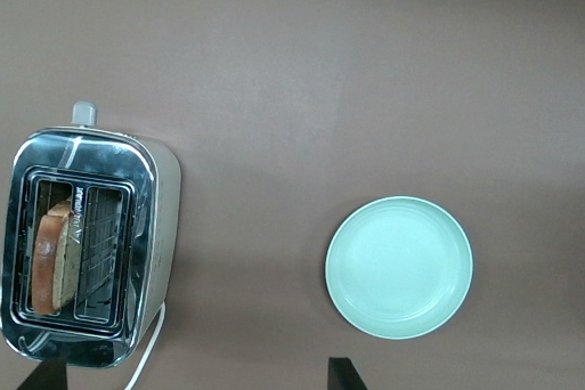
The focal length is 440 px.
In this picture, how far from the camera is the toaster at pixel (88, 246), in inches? 18.5 inches
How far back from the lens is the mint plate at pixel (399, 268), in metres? 0.615 metres
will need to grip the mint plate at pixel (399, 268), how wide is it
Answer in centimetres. 20.0 centimetres
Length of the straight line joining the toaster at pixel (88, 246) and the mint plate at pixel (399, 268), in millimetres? 417 millimetres
